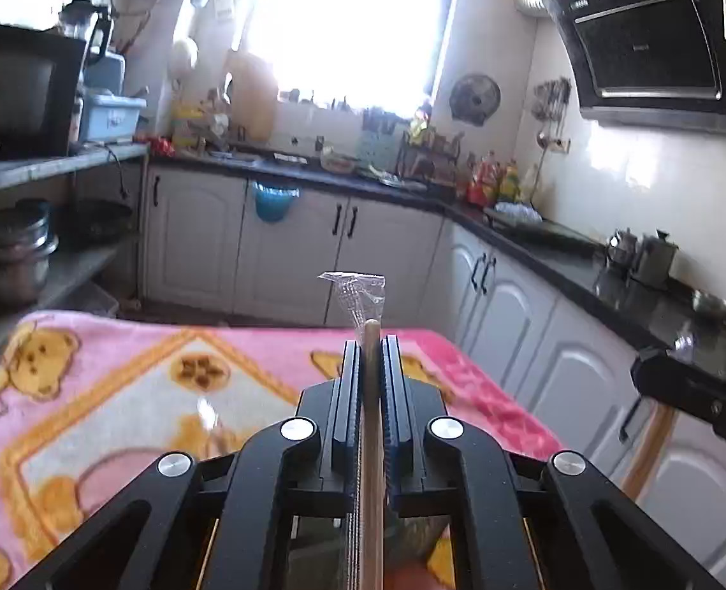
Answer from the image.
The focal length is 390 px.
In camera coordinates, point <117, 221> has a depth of 1.21 m.
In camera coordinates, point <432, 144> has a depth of 1.95 m.
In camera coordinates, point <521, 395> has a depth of 0.98 m.
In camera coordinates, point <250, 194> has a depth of 1.46 m.
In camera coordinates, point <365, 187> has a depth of 1.55 m.
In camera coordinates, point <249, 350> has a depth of 0.62 m.
